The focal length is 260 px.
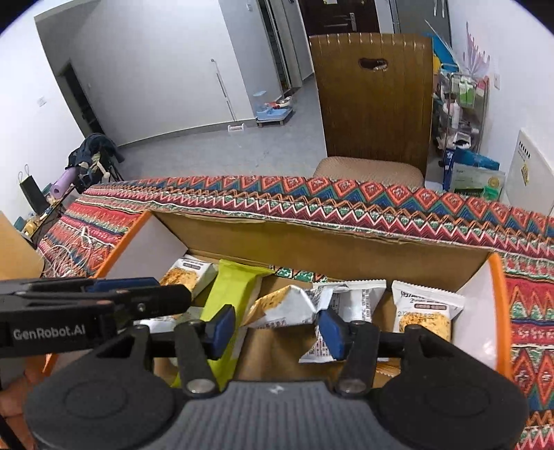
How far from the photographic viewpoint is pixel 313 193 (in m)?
0.321

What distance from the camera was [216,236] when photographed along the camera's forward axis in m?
0.244

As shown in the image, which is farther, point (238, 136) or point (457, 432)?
point (238, 136)

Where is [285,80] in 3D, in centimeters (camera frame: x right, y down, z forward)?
(10.1, -227.5, 291.5)

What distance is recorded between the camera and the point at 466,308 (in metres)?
0.153

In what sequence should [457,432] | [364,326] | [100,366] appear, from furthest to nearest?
[364,326] > [100,366] > [457,432]

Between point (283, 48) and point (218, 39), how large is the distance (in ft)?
4.595

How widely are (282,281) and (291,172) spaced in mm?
1585

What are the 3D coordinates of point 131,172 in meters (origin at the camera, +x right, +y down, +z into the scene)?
(-1.689, -0.884, 2.524)

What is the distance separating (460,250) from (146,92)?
343.7 centimetres

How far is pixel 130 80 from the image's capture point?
229.0 cm

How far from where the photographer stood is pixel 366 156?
2.690ft

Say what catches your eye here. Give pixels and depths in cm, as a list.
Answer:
- wooden chair [374, 100]: 66.9 cm
- crumpled oat-crisp packet [284, 308]: 13.9 cm

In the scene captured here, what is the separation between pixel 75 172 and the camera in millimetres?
1603

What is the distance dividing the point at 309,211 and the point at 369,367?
250mm

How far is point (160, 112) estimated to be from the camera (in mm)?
2615

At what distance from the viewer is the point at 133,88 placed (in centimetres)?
239.1

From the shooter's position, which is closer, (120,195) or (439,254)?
(439,254)
